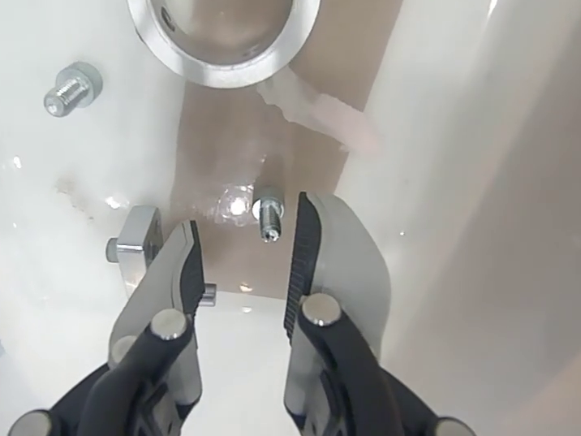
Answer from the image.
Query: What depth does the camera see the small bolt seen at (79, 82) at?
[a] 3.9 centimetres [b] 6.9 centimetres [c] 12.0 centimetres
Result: c
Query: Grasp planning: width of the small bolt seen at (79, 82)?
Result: 1.3 centimetres.
